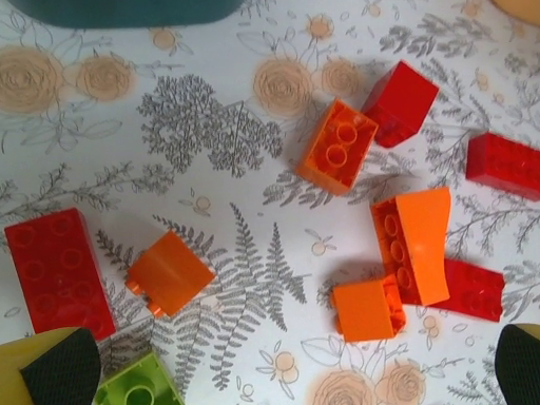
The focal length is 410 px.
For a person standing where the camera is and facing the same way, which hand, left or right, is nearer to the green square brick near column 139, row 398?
left
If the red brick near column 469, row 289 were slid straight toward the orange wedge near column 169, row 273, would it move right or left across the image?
left
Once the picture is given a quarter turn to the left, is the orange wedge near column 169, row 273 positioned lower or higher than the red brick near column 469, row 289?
lower
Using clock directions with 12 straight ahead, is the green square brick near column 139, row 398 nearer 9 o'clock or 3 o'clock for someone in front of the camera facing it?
3 o'clock
